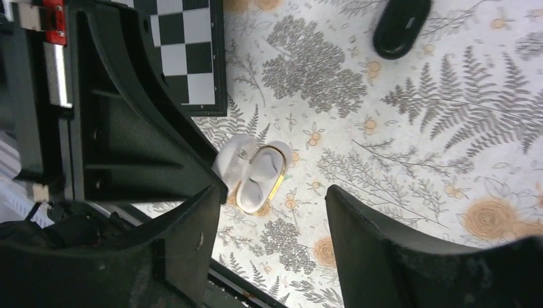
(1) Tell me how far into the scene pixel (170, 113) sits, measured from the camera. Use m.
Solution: 0.175 m
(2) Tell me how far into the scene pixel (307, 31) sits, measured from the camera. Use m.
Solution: 0.301 m
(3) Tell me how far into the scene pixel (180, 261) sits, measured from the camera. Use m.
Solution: 0.089 m
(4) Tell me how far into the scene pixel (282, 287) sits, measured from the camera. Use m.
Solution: 0.378 m
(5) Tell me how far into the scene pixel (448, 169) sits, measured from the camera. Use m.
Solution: 0.284 m
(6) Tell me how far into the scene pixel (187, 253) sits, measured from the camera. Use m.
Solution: 0.095 m
